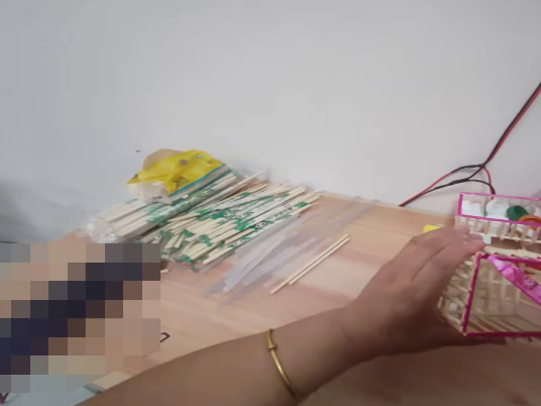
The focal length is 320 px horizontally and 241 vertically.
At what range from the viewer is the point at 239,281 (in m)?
0.42

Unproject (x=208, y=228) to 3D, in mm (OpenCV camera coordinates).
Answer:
(-79, 45, 495)

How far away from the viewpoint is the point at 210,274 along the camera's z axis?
1.426ft

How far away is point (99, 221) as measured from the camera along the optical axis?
1.622ft

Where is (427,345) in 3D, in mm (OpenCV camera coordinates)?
(126, 149, 255)

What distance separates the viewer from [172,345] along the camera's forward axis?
0.36 m

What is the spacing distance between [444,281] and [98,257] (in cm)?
59.6

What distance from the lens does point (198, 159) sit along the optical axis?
0.53 metres

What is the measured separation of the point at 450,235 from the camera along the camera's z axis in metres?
0.26

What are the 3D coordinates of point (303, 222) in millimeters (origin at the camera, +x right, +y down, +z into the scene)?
(54, 38, 492)

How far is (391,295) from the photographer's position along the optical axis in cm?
25.5

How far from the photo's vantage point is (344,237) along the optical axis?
459 millimetres

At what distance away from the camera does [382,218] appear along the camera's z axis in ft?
1.61

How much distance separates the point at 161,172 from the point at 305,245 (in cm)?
24.8

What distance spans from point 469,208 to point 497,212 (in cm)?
4.2
